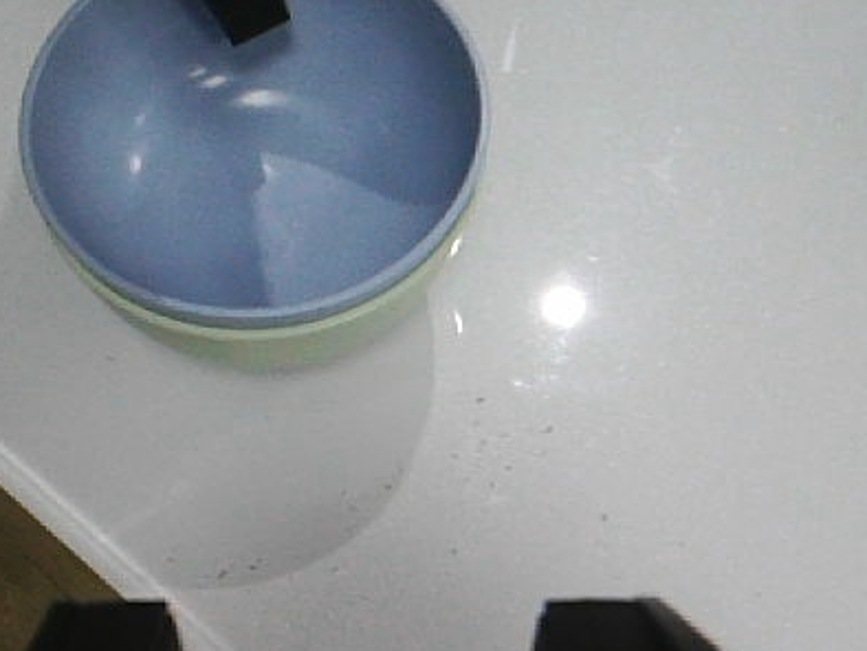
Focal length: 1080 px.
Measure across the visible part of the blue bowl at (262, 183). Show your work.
Real size ≈ 13.1 cm
Edges: (35, 201), (479, 72)
Size in the image = sqrt((479 - 35)^2 + (201 - 72)^2) = 462 px
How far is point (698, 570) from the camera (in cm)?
31.7
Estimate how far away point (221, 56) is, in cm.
35.9
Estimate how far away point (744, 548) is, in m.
0.319
